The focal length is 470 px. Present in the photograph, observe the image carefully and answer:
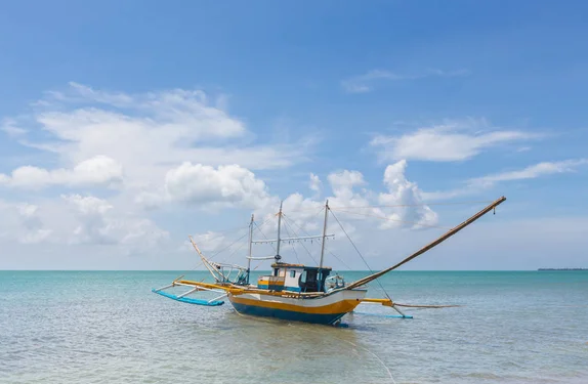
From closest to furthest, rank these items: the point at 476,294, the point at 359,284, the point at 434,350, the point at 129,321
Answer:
the point at 434,350 < the point at 359,284 < the point at 129,321 < the point at 476,294

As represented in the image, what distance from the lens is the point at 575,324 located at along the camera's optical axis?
117 ft

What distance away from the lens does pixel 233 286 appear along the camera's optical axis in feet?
128

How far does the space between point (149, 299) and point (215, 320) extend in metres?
27.2

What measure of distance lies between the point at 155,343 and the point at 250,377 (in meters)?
9.95

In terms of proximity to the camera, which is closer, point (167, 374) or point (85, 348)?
point (167, 374)

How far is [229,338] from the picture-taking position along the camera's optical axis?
27318 mm

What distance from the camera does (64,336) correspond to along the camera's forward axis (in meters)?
28.7

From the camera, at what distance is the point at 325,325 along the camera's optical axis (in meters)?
31.4

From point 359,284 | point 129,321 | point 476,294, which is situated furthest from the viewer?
point 476,294

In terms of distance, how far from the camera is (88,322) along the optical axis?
36.1 metres

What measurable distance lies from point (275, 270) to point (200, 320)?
24.8 feet

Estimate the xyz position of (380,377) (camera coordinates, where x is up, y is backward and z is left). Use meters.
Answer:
(-7.35, -18.65, -3.42)

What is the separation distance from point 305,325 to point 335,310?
2.56 m

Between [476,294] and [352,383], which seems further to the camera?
[476,294]

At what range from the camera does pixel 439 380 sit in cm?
1813

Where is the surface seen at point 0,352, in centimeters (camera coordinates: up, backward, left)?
(-802, -2331, 1459)

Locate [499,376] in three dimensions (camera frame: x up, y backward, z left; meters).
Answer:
(-7.44, -18.99, -8.26)

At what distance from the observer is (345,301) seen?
30.0 meters

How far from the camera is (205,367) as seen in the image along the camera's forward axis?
2004 centimetres

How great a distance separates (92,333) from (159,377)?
552 inches

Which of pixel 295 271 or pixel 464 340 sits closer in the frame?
pixel 464 340

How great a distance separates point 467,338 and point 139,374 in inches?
755
